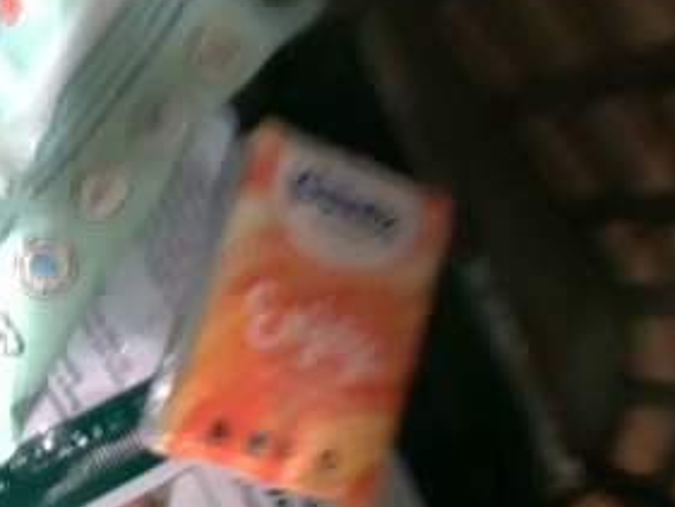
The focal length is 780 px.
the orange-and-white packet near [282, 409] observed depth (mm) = 161
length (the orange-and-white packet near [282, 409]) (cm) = 7.2
